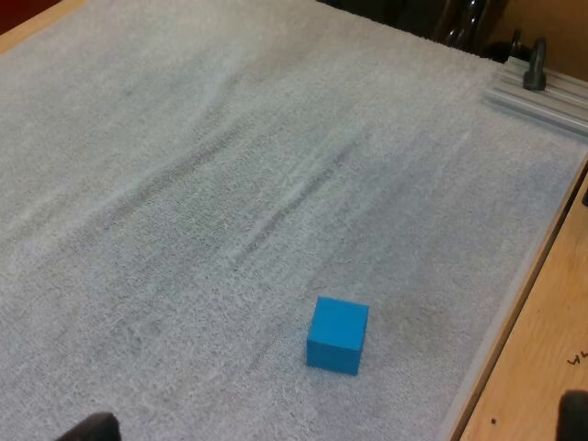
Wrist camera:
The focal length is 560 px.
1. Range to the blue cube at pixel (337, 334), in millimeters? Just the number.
311
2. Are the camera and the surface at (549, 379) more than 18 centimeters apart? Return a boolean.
True
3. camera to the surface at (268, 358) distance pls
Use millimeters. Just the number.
327
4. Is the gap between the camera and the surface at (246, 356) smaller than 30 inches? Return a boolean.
True
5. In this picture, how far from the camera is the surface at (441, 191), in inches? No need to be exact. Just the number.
16
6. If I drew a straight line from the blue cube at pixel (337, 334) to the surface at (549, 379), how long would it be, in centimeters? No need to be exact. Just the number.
13
